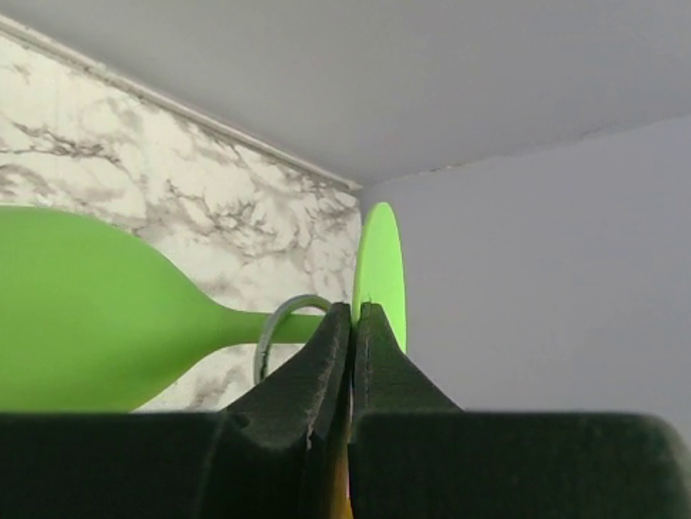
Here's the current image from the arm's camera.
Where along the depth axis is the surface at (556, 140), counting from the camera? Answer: 86.9 centimeters
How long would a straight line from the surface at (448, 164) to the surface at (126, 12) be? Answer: 60.8 centimeters
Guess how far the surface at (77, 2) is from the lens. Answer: 46.2 centimeters
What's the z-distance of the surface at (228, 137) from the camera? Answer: 70.7 centimeters
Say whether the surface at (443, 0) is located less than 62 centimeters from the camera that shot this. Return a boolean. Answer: True
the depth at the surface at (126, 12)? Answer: 47.8 centimeters
